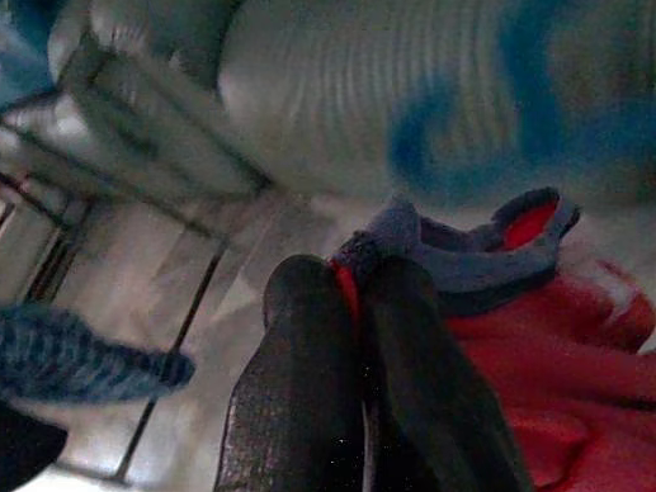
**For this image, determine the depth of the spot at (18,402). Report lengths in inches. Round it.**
18 in

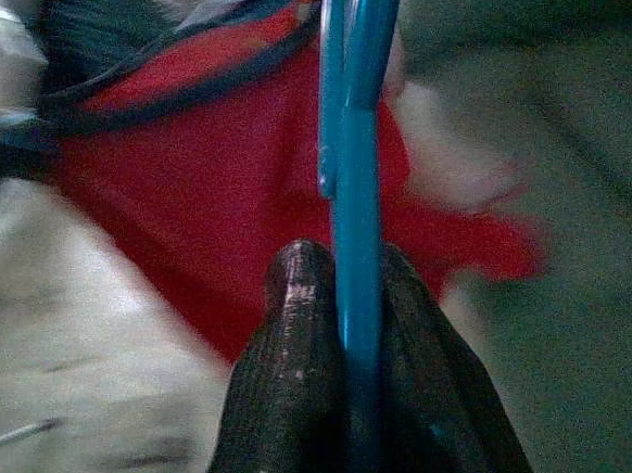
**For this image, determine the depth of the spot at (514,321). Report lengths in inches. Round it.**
17 in

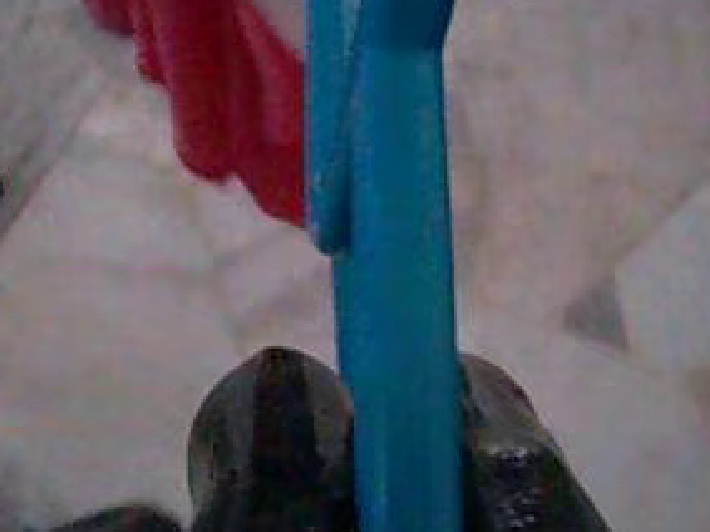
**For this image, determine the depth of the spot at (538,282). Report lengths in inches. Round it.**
28 in

